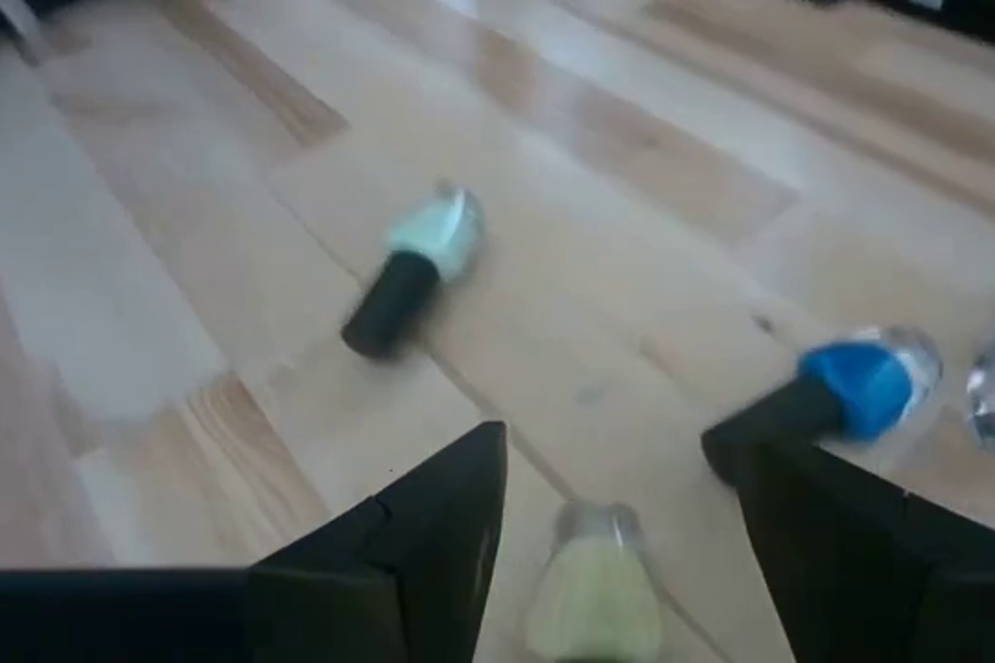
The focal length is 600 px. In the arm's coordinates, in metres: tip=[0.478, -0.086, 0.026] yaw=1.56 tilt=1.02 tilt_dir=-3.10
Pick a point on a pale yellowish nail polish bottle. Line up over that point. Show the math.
Pale yellowish nail polish bottle: pixel (594, 575)
Spot straight below the gripper: (630, 527)
Error right in the image ≈ -0.008 m
Error up in the image ≈ -0.016 m
Image right, in the arm's axes = (cos(yaw), sin(yaw)) = (cos(1.56), sin(1.56)) = (0.011, 1.000)
Image up, in the arm's axes = (-sin(yaw), cos(yaw)) = (-1.000, 0.011)
Move = error right × image right + error up × image up = -0.008 × (0.011, 1.000) + (-0.016) × (-1.000, 0.011) = (0.016, -0.008) m
Goal = tip + move = (0.478, -0.086) + (0.016, -0.008) = (0.494, -0.094) m
Distance to move = √(0.016² + (-0.008)²) = 0.018 m
Lined up to begin with (within 0.02 m)? 0.018 < 0.02, so yes
